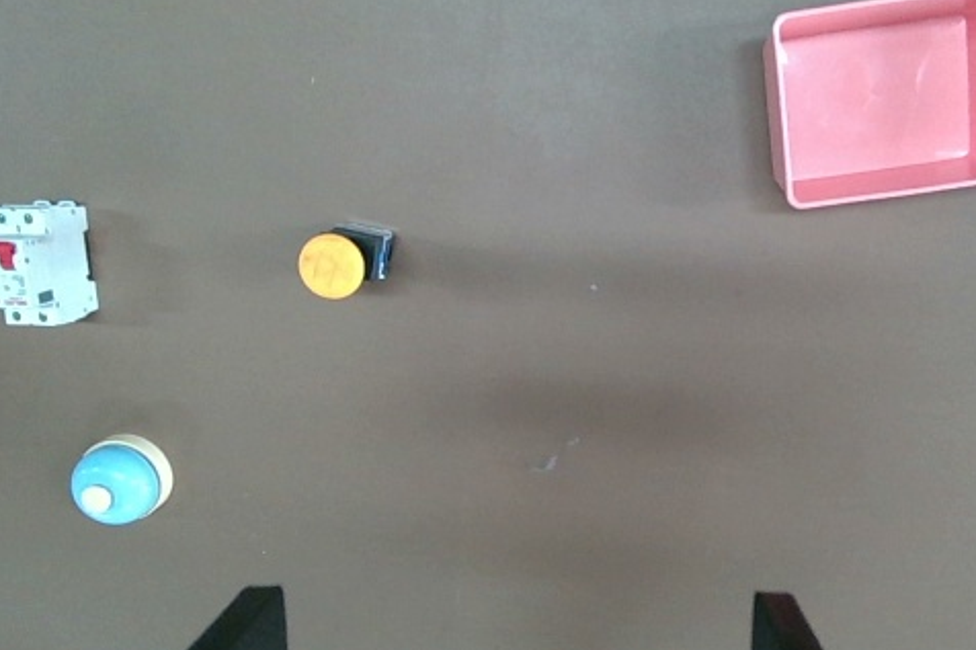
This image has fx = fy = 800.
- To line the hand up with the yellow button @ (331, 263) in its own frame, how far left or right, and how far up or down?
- 13.4 centimetres to the left; 5.9 centimetres up
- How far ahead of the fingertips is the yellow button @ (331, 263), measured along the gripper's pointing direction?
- ~31.8 centimetres
